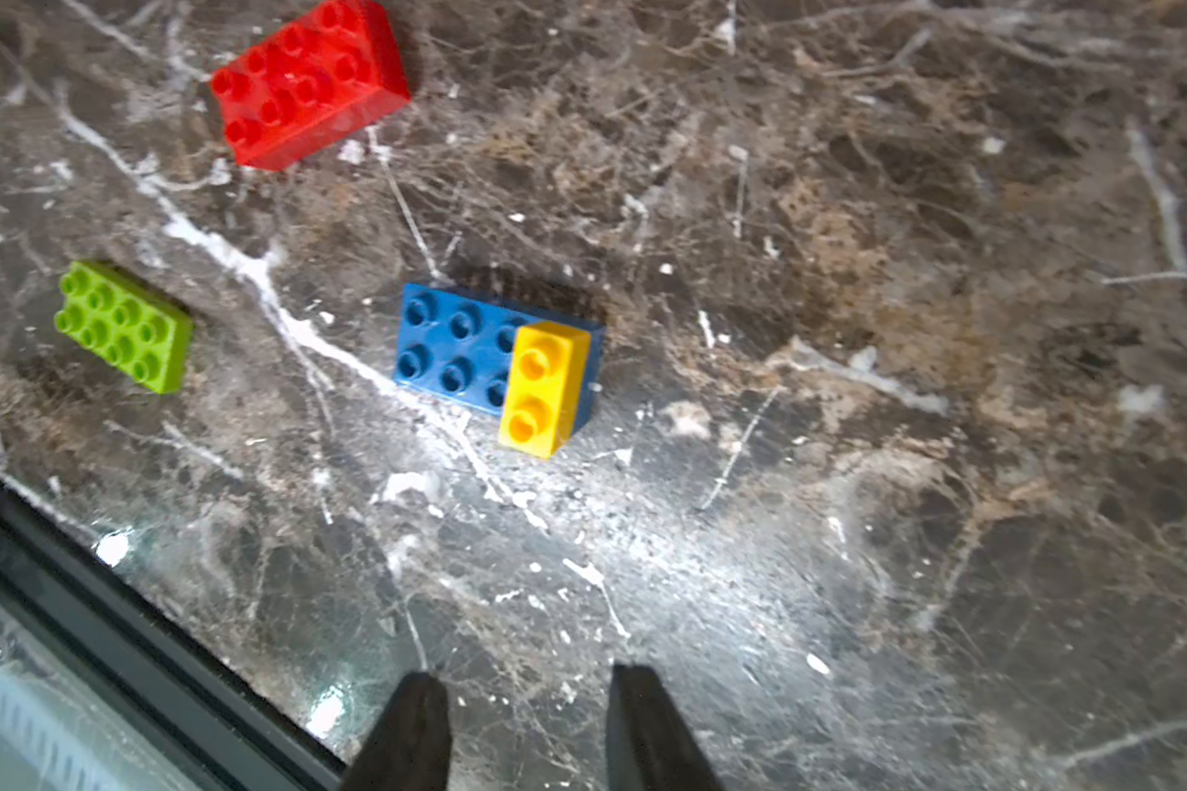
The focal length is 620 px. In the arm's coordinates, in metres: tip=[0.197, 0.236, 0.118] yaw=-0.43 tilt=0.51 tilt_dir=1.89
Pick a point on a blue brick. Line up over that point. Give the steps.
Blue brick: pixel (460, 346)
Spot straight below the gripper: (654, 486)
Gap right in the picture: about -0.058 m
Gap up in the picture: about 0.042 m
Picture right, in the arm's axes = (cos(yaw), sin(yaw)) = (cos(-0.43), sin(-0.43)) = (0.909, -0.417)
Picture up, in the arm's axes = (-sin(yaw), cos(yaw)) = (0.417, 0.909)
Move = gap right * picture right + gap up * picture up = -0.058 * (0.909, -0.417) + 0.042 * (0.417, 0.909) = (-0.035, 0.062) m
New position = tip + move = (0.197, 0.236) + (-0.035, 0.062) = (0.162, 0.298) m
Distance to move = sqrt((-0.035)^2 + 0.062^2) = 0.071 m
Already lined up (within 0.02 m)? 0.071 >= 0.02, so no
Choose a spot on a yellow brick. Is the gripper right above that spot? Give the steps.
Yellow brick: pixel (545, 388)
Spot straight below the gripper: (654, 486)
Gap right in the picture: about -0.023 m
Gap up in the picture: about 0.033 m
Picture right, in the arm's axes = (cos(yaw), sin(yaw)) = (cos(-0.43), sin(-0.43)) = (0.909, -0.417)
Picture up, in the arm's axes = (-sin(yaw), cos(yaw)) = (0.417, 0.909)
Move = gap right * picture right + gap up * picture up = -0.023 * (0.909, -0.417) + 0.033 * (0.417, 0.909) = (-0.007, 0.040) m
New position = tip + move = (0.197, 0.236) + (-0.007, 0.040) = (0.190, 0.276) m
Distance to move = sqrt((-0.007)^2 + 0.040^2) = 0.041 m
Lined up (within 0.02 m)? 0.041 >= 0.02, so no
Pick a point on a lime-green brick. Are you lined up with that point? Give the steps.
Lime-green brick: pixel (121, 324)
Spot straight below the gripper: (654, 486)
Gap right in the picture: about -0.222 m
Gap up in the picture: about 0.043 m
Picture right, in the arm's axes = (cos(yaw), sin(yaw)) = (cos(-0.43), sin(-0.43)) = (0.909, -0.417)
Picture up, in the arm's axes = (-sin(yaw), cos(yaw)) = (0.417, 0.909)
Move = gap right * picture right + gap up * picture up = -0.222 * (0.909, -0.417) + 0.043 * (0.417, 0.909) = (-0.184, 0.132) m
New position = tip + move = (0.197, 0.236) + (-0.184, 0.132) = (0.013, 0.368) m
Distance to move = sqrt((-0.184)^2 + 0.132^2) = 0.226 m
Lined up (within 0.02 m)? 0.226 >= 0.02, so no
